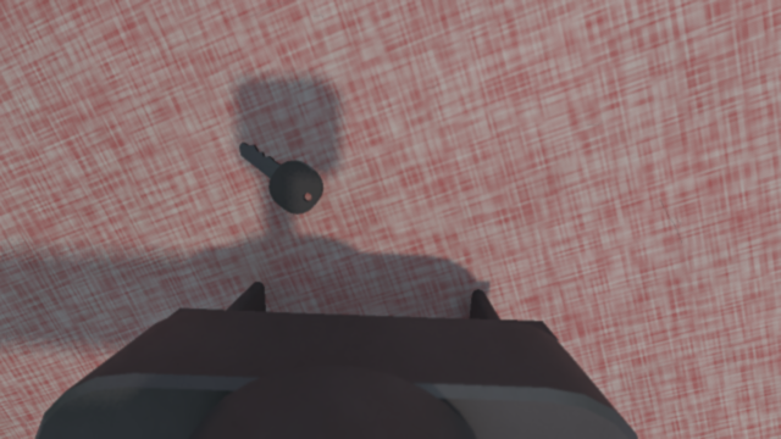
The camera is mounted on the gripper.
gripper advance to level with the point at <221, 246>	0.007 m
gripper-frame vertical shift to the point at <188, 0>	up 0.137 m
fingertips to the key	left 0.036 m, then up 0.062 m, then forward 0.002 m
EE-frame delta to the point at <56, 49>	left 0.138 m, then up 0.119 m, then forward 0.010 m
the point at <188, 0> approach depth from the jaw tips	0.007 m
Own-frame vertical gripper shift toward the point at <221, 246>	up
